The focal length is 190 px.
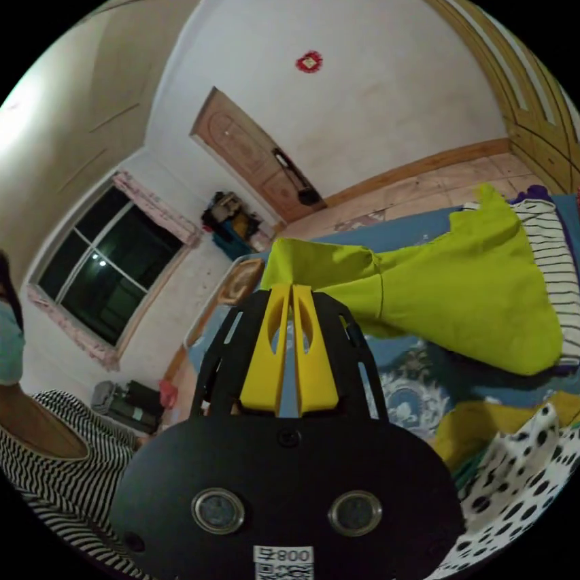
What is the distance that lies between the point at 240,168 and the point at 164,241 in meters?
2.420

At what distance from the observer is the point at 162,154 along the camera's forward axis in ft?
10.560

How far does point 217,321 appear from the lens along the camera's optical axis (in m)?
1.488

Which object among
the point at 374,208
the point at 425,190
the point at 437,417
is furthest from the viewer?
the point at 374,208

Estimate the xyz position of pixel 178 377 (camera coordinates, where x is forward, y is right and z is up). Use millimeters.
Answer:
(3394, -2367, -1838)

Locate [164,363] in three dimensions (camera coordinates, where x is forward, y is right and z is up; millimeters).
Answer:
(3477, -2748, -1604)

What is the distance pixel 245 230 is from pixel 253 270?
2.864 m

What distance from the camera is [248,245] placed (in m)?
4.020

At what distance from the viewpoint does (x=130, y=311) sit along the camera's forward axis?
11.177 ft

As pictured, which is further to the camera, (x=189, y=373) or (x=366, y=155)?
(x=189, y=373)

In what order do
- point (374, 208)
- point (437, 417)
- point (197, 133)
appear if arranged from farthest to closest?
point (197, 133) > point (374, 208) > point (437, 417)

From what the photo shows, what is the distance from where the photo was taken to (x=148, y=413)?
2.673 meters

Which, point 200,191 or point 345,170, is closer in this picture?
point 345,170

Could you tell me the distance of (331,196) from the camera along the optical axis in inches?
112.03

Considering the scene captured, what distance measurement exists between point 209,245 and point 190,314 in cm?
168.5

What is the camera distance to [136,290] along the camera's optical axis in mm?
3503

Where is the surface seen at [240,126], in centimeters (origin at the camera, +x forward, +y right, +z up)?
(238.3, -80.4, 265.7)

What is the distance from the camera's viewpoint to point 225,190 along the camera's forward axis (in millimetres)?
3679

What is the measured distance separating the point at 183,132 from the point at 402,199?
13.142ft

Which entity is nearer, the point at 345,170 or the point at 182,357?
the point at 345,170

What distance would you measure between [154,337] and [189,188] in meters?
3.603

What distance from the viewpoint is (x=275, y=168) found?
2903 mm

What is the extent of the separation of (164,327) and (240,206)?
3.077m
